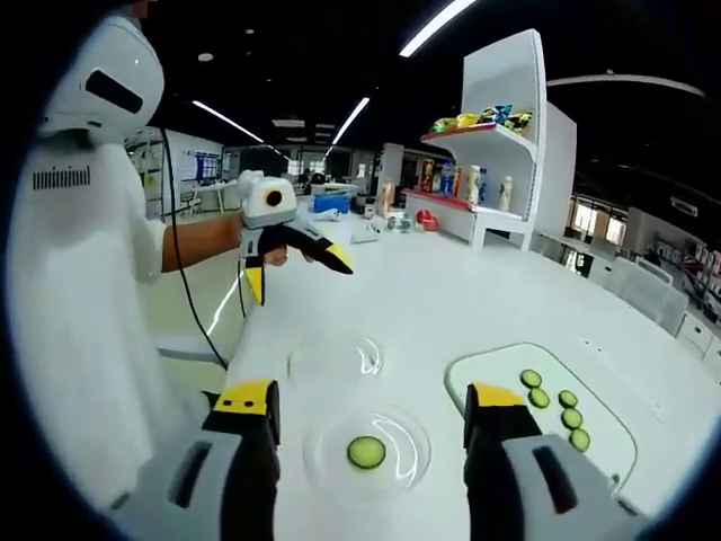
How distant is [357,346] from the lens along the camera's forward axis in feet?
0.987

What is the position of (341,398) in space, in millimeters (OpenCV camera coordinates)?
(-34, 131, 219)

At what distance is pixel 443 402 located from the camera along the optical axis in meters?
0.222

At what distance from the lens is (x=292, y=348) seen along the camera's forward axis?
10.96 inches

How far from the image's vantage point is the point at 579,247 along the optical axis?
1933 millimetres

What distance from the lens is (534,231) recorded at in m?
2.311

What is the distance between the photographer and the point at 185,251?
0.995 feet

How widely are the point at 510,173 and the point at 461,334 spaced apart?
3.392 ft

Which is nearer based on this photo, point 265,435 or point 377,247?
point 265,435

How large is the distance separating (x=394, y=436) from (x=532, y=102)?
4.565 ft

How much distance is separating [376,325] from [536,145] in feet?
3.718

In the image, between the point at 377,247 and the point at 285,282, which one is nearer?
the point at 285,282

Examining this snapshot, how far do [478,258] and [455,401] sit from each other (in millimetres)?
627

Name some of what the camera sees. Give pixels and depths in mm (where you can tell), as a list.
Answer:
- glossy white table (451,293): 482 mm
- round clear dish (368,450)

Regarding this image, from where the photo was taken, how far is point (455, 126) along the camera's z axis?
1.066 metres

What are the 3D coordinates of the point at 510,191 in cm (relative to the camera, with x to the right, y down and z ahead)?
(68.1, -40.5, 100.7)

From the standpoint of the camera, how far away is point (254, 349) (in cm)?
26.2

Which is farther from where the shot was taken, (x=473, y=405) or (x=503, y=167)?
(x=503, y=167)
